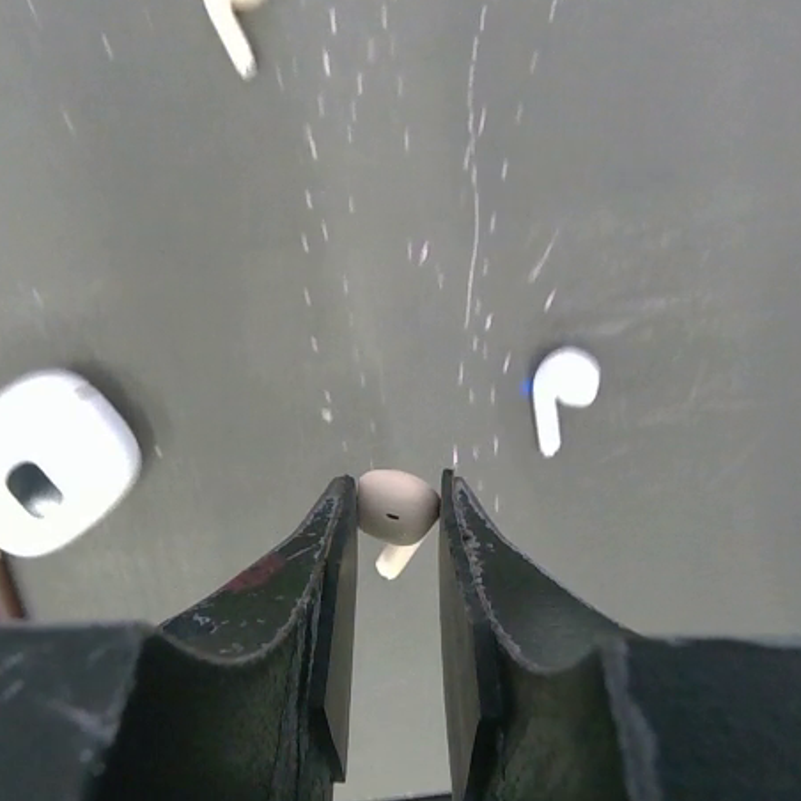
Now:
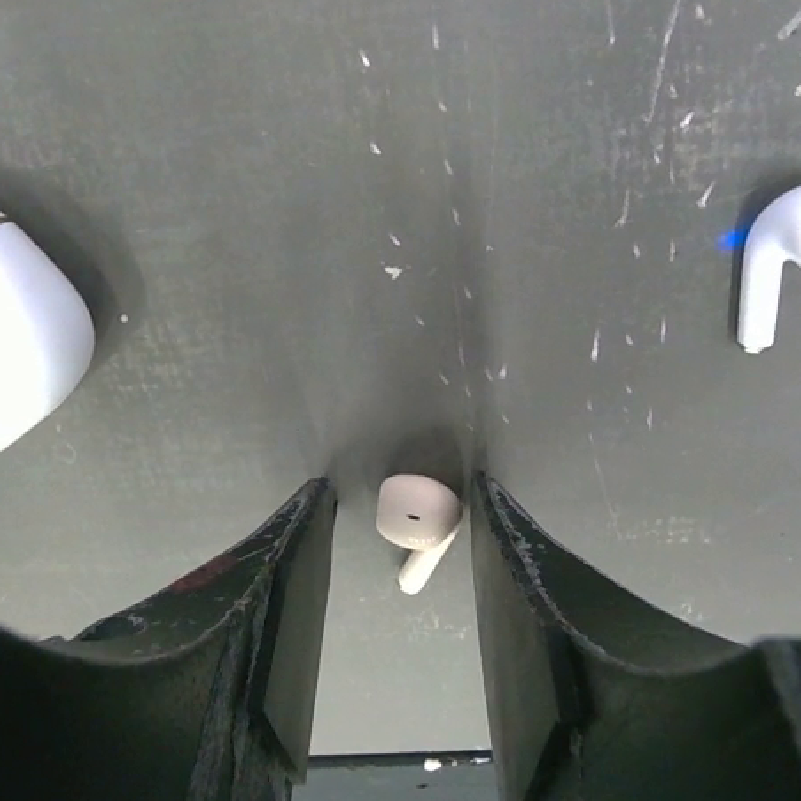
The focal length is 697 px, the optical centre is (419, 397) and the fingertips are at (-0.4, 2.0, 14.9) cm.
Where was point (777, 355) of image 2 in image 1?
[566, 458]
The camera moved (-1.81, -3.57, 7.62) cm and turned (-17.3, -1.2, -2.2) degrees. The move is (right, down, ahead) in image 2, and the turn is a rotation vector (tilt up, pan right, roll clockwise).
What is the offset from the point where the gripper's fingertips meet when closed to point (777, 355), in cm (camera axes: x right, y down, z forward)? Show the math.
In image 1: (566, 458)
Lens distortion: small
With the camera's turn undone = (566, 458) rotated by (17.3, 1.2, 2.2) degrees = (586, 251)
Disparity in x = 586 - 777 = -191 px
Pixels from centre = 586 - 419 = 167 px
Depth = (focal length × move right - pixels from centre × move ahead) / disparity = (697 × (-1.81) - 167 × 7.62) / (-191) = (-1261.57 - 1272.54) / (-191) = -2534.11 / (-191) = 13.3 cm
Right of the camera = (x - centre x) × depth / focal length = (777 - 419) × 13.3 / 697 = 6.8 cm
Down from the camera = (y - centre y) × depth / focal length = (355 - 397) × 13.3 / 697 = -0.8 cm
From the fingertips = (right, down, depth) - fingertips = (6.8, -0.8, 13.3) - (-0.4, 2.0, 14.9) = (7.2, -2.8, -1.6) cm
If I closed now, would that point be between the fingertips? no
